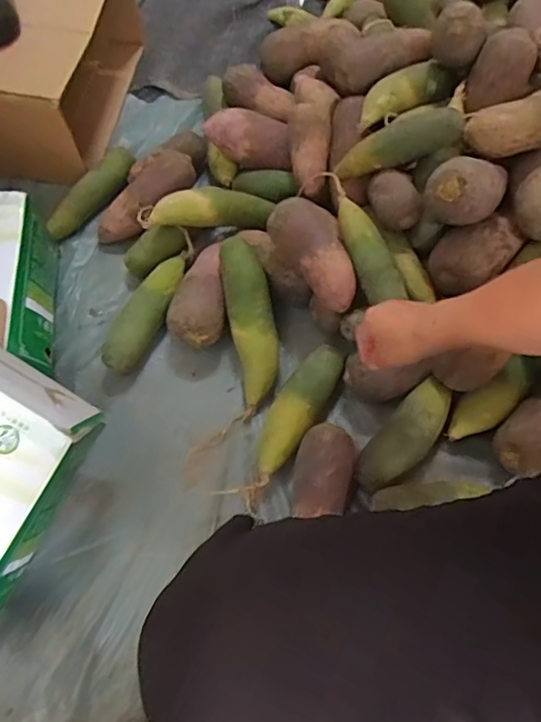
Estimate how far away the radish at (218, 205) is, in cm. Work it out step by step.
Endpoints: (153, 207), (273, 209)
Physical size ≈ 17.5 cm
Size in the image = √((273 - 153)² + (209 - 207)²) = 120 px
Focal length ≈ 550 px
Depth = focal length × physical size / size in the image = 550 × 17.5 / 120 = 80.2 cm
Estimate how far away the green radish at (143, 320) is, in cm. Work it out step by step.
Endpoints: (183, 252), (110, 369)
Physical size ≈ 19.5 cm
Size in the image = √((183 - 110)² + (369 - 252)²) = 138 px
Depth = focal length × physical size / size in the image = 550 × 19.5 / 138 = 77.7 cm
